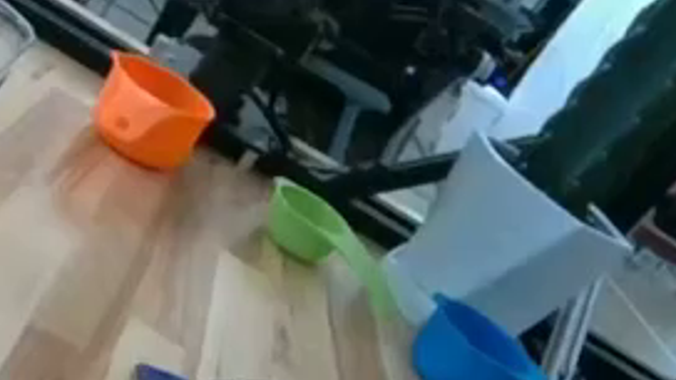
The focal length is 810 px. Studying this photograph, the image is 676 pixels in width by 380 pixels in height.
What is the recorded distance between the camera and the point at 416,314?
0.652m

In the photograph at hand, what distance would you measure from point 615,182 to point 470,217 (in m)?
0.110

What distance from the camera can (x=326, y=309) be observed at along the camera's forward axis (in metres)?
0.576

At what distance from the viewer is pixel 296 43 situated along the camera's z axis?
2.356 feet

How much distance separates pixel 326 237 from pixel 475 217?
0.369 feet

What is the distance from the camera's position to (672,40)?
1.973ft

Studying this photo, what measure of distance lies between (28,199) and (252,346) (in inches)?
6.12

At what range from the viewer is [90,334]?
374 millimetres

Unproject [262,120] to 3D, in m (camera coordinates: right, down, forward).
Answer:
(-0.072, -0.063, 0.749)

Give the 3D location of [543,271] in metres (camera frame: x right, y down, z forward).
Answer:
(0.146, 0.062, 0.626)

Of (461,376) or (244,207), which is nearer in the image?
(461,376)

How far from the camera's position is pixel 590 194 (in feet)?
2.138

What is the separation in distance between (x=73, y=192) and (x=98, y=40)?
0.974ft

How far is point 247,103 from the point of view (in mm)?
744

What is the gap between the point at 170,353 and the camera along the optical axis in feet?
1.322

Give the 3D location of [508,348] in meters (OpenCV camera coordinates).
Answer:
(0.117, 0.113, 0.592)

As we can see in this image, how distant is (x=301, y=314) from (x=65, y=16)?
0.393m

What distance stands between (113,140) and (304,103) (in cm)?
24.6

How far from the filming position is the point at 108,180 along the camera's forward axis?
1.758ft
